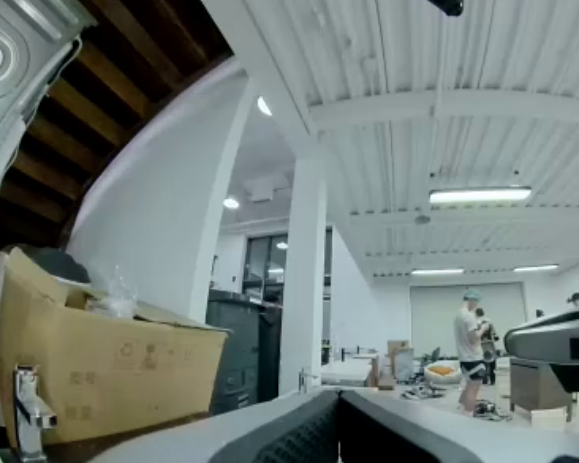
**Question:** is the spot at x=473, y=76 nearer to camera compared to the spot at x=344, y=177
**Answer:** yes

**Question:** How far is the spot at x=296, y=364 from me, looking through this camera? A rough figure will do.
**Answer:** roughly 5ft

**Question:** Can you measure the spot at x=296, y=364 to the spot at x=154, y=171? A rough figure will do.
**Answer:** roughly 5ft

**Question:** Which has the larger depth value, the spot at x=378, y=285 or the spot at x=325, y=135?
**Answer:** the spot at x=378, y=285

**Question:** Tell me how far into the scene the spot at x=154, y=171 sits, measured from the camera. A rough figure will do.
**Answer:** roughly 5ft

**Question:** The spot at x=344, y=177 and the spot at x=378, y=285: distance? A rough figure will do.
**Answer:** roughly 11ft

